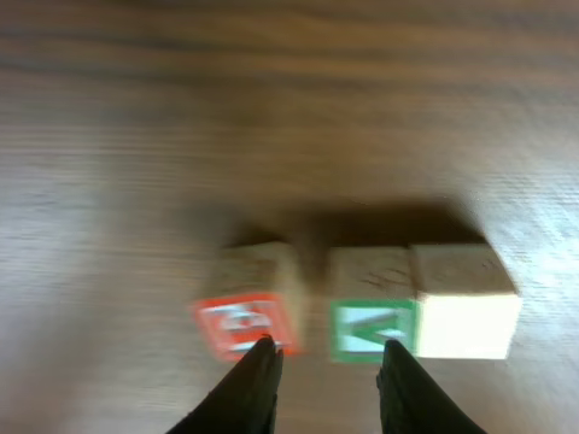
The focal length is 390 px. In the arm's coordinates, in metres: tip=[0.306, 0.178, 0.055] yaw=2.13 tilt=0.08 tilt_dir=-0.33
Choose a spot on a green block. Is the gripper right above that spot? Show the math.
Green block: at (372, 321)
Where the gripper would land: (338, 229)
Error right in the image ~ 0.014 m
Error up in the image ~ -0.018 m
Image right, in the arm's axes = (cos(yaw), sin(yaw)) = (cos(2.13), sin(2.13)) = (-0.531, 0.848)
Image up, in the arm's axes = (-sin(yaw), cos(yaw)) = (-0.848, -0.531)
Move = error right * image right + error up * image up = 0.014 * (-0.531, 0.848) + (-0.018) * (-0.848, -0.531) = (0.008, 0.021) m
New position = tip + move = (0.306, 0.178) + (0.008, 0.021) = (0.314, 0.199) m
Length of the move = sqrt(0.008**2 + 0.021**2) = 0.022 m
Lined up (within 0.02 m)? 0.022 >= 0.02, so no
